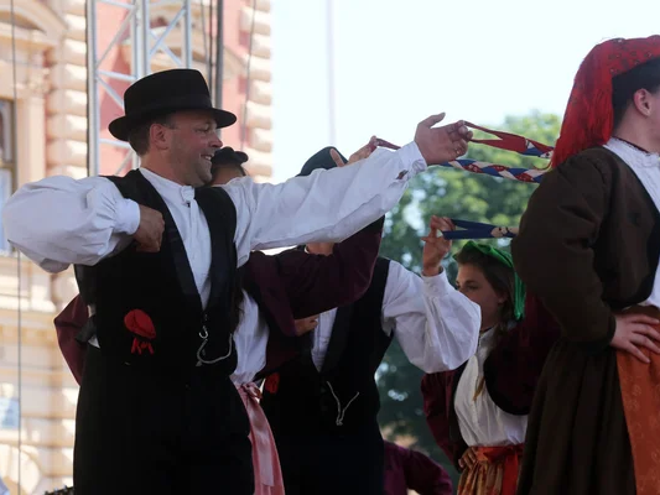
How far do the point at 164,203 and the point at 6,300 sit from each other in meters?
18.3

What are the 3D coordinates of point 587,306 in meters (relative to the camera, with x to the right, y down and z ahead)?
(0.58, 0.13, 5.45)

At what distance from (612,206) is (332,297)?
122 cm

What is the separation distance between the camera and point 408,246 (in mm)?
40667

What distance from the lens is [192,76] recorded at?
6469 mm

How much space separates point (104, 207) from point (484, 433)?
2.67 m

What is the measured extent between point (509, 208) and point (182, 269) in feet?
118

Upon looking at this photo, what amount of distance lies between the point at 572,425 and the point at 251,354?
1198 millimetres

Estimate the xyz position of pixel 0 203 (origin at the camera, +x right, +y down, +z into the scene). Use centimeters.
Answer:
(-342, -46, 2488)

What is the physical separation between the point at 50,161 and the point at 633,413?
799 inches

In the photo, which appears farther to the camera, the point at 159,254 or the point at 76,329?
the point at 76,329

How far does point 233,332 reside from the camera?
620cm

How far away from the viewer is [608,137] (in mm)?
5867

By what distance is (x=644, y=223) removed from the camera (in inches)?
221

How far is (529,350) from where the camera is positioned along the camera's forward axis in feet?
23.4

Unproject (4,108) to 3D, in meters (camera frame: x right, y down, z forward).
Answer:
(-3.44, -1.47, 25.34)

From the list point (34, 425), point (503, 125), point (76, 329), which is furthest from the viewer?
point (503, 125)

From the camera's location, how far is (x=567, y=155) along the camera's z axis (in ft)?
19.5

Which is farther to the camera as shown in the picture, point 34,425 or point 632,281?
point 34,425

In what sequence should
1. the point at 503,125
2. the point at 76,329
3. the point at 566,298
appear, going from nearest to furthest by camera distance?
the point at 566,298
the point at 76,329
the point at 503,125

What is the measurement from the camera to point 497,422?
25.6 ft

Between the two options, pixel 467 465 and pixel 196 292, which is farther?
pixel 467 465

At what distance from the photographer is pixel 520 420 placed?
7760mm
